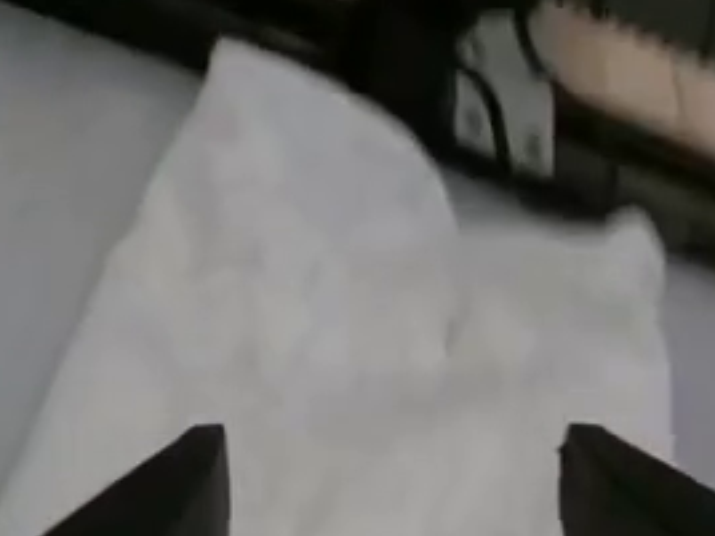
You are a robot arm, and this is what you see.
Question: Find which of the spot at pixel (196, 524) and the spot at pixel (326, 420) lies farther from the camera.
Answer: The spot at pixel (326, 420)

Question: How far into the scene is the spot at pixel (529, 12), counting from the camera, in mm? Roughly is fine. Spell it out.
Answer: Three hundred sixty-three millimetres

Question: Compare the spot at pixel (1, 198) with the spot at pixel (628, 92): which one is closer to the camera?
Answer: The spot at pixel (1, 198)

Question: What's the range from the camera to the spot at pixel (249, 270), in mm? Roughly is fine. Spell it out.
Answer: Three hundred fifteen millimetres

